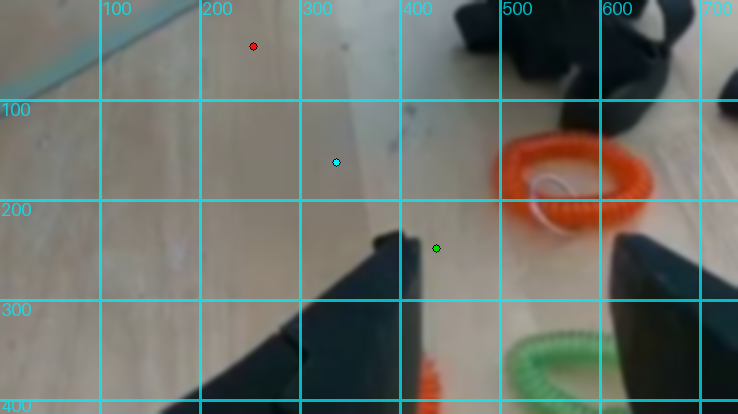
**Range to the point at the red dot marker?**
From the viewpoint of this photo, the point at the red dot marker is 33.5cm away.

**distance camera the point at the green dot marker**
Looking through the camera, the point at the green dot marker is about 26.2cm away.

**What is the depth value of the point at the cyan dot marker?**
The point at the cyan dot marker has a depth from the camera of 29.0cm.

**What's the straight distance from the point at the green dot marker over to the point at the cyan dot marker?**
The straight-line distance between the point at the green dot marker and the point at the cyan dot marker is 5.4cm.

